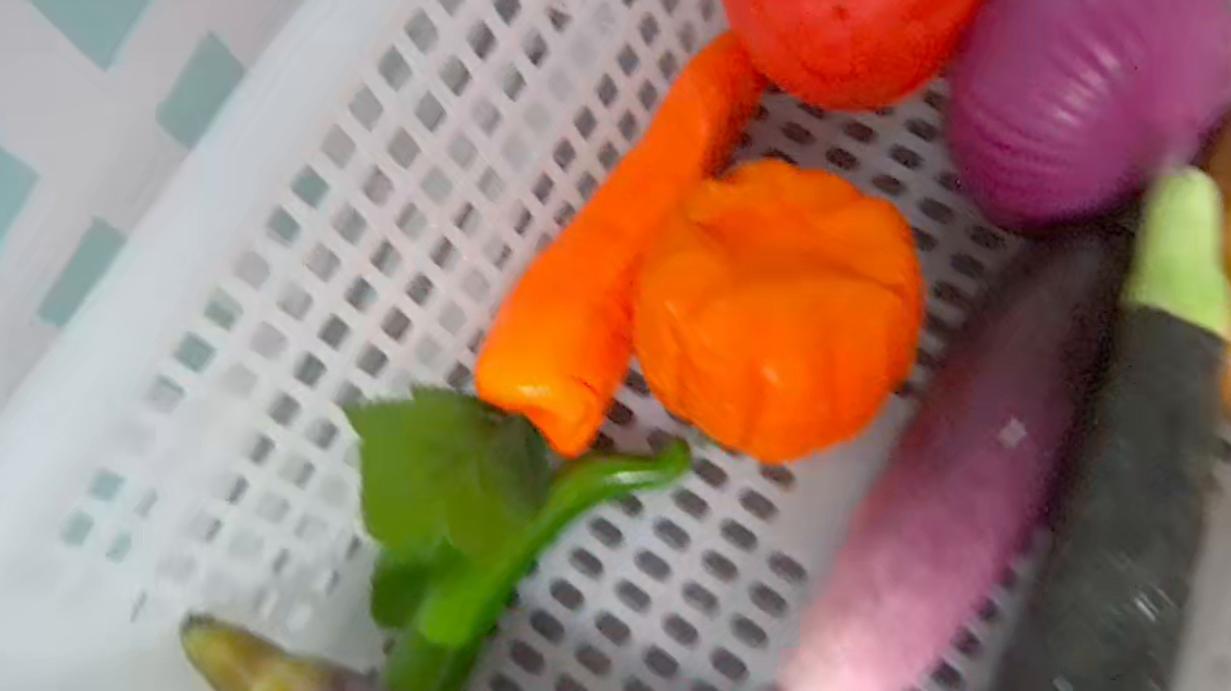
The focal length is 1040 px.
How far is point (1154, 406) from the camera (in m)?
0.219
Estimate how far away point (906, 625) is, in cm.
22.5
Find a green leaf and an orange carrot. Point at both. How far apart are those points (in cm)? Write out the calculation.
Green leaf: at (458, 464), depth ≈ 25.4 cm
Orange carrot: at (551, 366), depth ≈ 26.2 cm
Difference in the image plane ≈ 3.1 cm
Depth difference = 26.2 − 25.4 = 0.8 cm
Distance = √(difference in the image plane² + depth difference²) = √(3.1² + 0.8²) = 3.2 cm
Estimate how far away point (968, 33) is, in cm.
25.0
